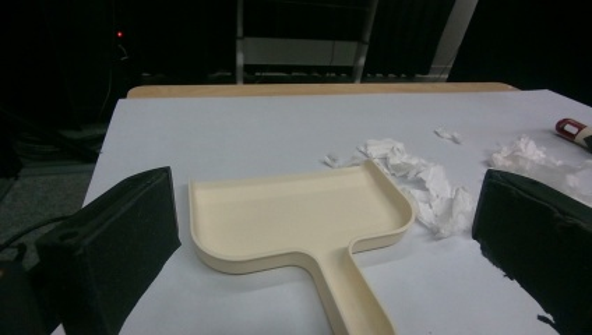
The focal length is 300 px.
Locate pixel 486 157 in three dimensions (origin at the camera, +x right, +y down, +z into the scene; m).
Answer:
(0.234, -0.013, 0.369)

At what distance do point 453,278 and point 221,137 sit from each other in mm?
259

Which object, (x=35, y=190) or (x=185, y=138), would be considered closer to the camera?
(x=185, y=138)

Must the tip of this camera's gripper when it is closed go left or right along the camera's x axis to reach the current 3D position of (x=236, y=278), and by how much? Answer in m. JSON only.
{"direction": "left", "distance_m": 0.049}

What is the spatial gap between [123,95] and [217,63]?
59.7cm

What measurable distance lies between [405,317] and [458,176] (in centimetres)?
19.3

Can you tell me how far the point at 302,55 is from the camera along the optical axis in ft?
5.91

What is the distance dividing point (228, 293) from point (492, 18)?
63.08 inches

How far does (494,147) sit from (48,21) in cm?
142.0

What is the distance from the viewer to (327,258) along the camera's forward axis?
219 millimetres

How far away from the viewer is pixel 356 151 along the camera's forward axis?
1.139 feet

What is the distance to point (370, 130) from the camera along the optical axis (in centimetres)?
39.4

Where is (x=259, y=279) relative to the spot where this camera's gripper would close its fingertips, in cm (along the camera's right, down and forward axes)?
(-3.4, 6.7, 8.8)

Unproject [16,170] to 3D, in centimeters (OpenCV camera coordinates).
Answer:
(-103.0, 1.2, 110.6)

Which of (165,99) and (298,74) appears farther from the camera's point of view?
(298,74)

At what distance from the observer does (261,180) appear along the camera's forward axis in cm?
27.8

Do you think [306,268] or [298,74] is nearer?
[306,268]

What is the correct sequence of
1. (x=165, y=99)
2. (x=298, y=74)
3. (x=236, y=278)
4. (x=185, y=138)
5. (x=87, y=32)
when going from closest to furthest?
(x=236, y=278)
(x=185, y=138)
(x=165, y=99)
(x=87, y=32)
(x=298, y=74)

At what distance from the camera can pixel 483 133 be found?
1.389 ft

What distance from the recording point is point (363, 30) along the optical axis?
1.78 m

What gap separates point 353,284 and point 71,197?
122.7cm

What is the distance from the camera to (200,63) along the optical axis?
162.9 cm

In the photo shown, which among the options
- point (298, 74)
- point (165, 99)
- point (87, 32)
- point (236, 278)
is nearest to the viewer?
point (236, 278)

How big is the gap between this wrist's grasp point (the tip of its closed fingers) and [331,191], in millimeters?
169

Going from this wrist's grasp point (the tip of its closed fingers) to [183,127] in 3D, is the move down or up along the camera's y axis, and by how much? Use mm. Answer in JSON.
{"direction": "up", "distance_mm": 54}

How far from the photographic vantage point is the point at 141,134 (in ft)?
1.08

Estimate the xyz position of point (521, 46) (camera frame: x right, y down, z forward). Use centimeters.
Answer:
(87.6, -47.1, 116.8)
